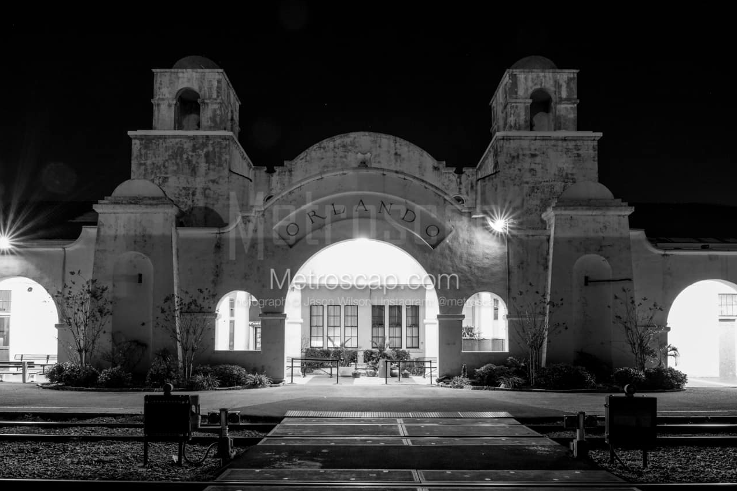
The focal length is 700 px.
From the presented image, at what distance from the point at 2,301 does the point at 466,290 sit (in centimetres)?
1858

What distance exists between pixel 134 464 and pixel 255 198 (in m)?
20.9

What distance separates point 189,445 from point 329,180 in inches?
494

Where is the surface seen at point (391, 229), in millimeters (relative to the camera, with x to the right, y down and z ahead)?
(740, -512, 23008)

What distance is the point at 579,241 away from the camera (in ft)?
73.1

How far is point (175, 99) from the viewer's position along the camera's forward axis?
26.9m

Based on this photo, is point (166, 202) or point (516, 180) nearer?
point (166, 202)

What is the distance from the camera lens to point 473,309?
31.9 m

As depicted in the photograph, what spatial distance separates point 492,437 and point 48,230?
20.9 meters

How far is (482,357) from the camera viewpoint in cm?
2264

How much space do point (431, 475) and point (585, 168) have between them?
799 inches

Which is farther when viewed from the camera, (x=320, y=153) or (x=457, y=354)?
(x=320, y=153)

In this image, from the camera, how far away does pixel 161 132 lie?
27.0 meters

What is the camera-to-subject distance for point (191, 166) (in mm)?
27086

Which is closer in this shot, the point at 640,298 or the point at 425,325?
the point at 640,298

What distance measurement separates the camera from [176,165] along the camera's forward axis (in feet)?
89.0

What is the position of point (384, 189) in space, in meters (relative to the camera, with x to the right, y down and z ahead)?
(0.53, -1.84, 22.94)

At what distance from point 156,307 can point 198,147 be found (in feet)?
25.1

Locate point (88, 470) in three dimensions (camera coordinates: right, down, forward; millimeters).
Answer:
(-3801, 3055, 9475)

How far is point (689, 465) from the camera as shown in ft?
33.6

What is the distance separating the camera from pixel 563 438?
1186 cm
